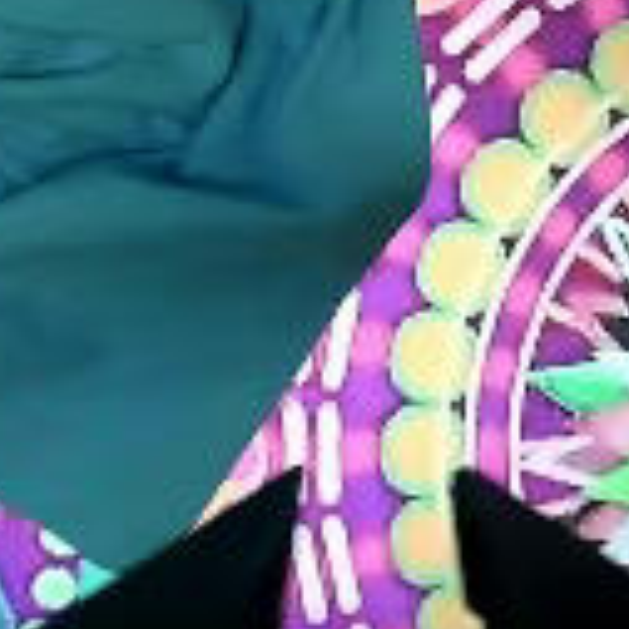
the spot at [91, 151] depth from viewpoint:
42.2cm
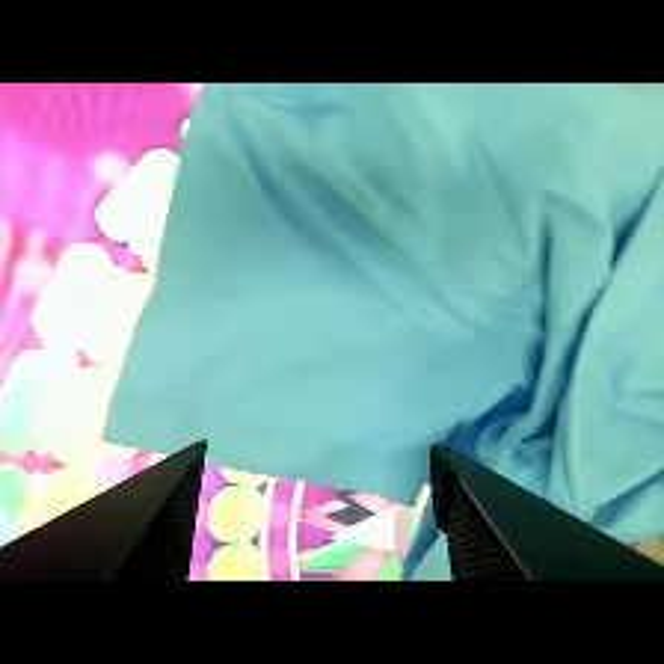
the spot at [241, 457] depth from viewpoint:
39.9cm
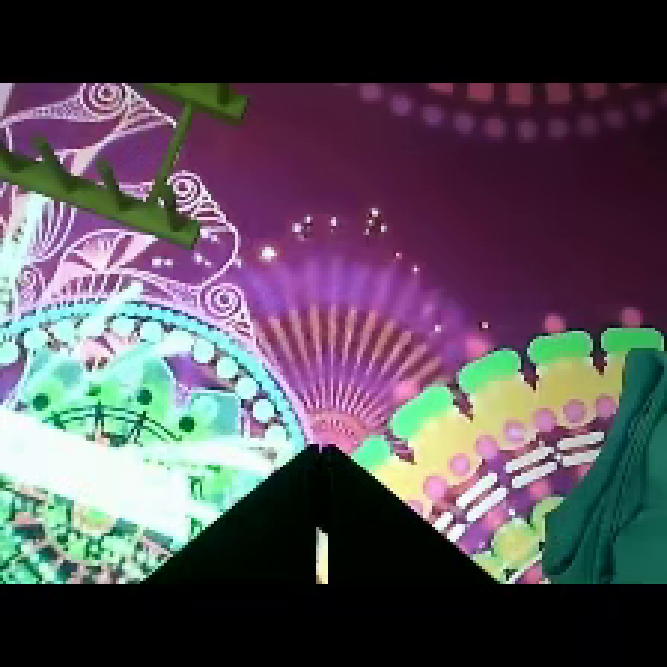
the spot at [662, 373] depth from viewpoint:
55.6cm
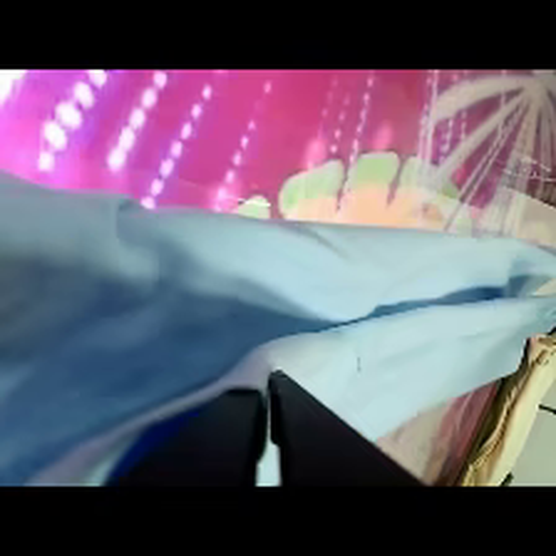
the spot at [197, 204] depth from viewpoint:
28.1cm
